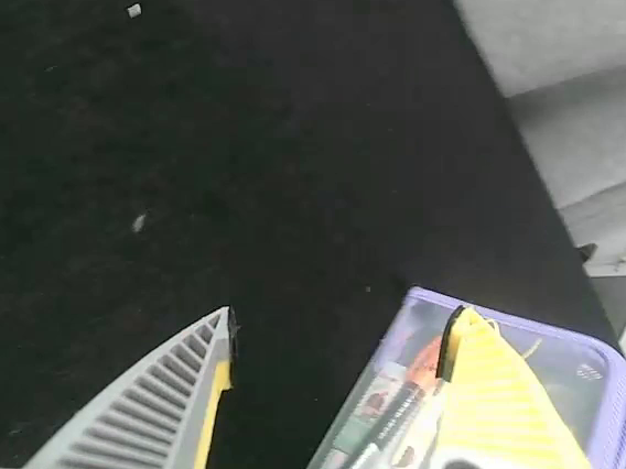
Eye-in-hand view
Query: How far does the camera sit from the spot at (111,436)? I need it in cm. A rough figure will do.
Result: 10
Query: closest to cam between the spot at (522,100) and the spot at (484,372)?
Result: spot at (484,372)
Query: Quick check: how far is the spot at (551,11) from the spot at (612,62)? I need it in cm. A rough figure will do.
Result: 6
